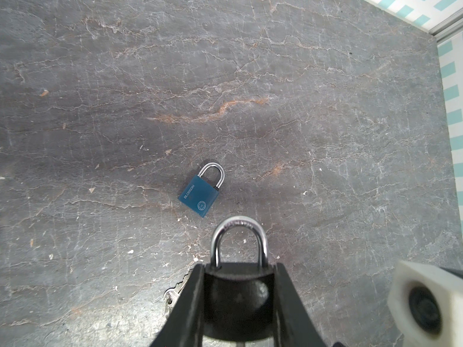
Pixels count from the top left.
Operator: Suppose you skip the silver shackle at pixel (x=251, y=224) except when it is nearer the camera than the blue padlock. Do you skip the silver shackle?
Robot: no
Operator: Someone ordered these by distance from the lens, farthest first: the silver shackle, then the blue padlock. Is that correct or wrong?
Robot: wrong
